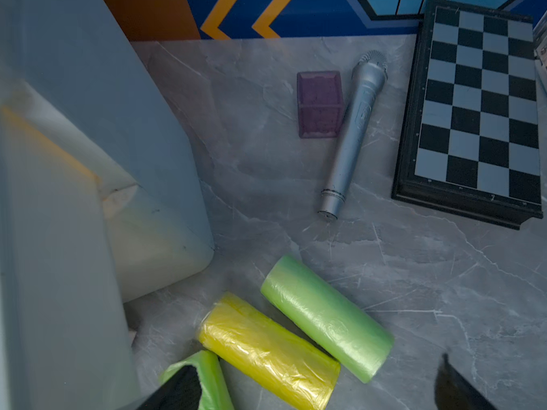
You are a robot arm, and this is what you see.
**Question:** 0.1 meters: is the purple cube @ (319, 103) wider than that?
Options: No | Yes
**Answer:** No

**Question:** how far away is the chequered board @ (477, 109) from the yellow roll @ (270, 353)
Options: 0.362 meters | 0.179 meters
**Answer:** 0.362 meters

**Question:** Any idea how far the purple cube @ (319, 103) is from the grey microphone-like stick @ (354, 130)?
Options: 0.053 meters | 0.024 meters
**Answer:** 0.053 meters

**Question:** Depth reading at the yellow roll @ (270, 353)?
Options: 0.453 meters | 0.242 meters
**Answer:** 0.242 meters

